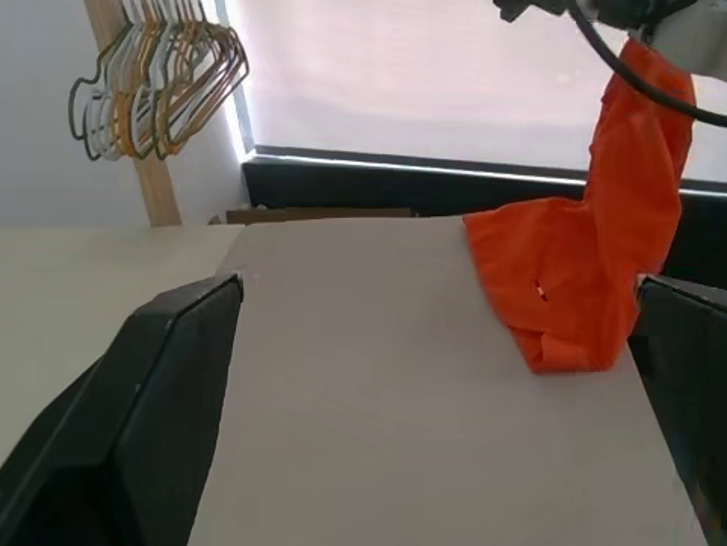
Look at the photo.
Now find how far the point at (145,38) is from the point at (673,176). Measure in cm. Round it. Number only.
57
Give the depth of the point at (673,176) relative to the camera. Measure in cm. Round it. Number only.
44
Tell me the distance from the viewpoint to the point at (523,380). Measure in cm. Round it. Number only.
48
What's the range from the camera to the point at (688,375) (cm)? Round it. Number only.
9
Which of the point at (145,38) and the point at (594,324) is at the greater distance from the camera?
point at (145,38)
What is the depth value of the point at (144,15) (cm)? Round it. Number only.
69
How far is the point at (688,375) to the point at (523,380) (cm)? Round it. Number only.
41
